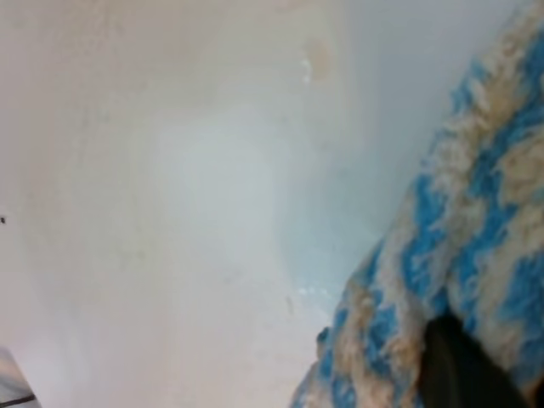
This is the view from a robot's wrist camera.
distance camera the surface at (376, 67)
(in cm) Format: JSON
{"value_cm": 11.4}
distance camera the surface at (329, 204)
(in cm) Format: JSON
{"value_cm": 13.2}
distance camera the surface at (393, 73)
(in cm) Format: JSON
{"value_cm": 11.3}
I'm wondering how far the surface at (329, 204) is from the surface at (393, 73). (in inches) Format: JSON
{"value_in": 1.4}
